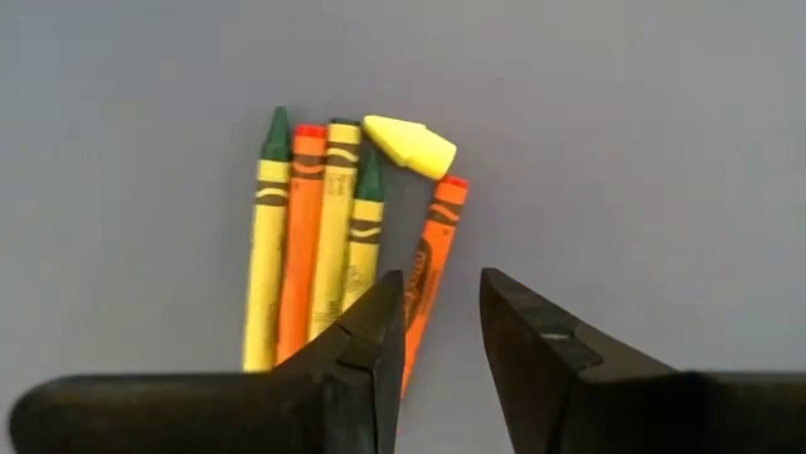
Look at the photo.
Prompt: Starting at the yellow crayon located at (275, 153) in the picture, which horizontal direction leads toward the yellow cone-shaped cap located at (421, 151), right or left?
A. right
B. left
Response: A

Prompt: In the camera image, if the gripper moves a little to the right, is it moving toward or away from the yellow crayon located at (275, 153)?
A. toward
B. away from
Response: B

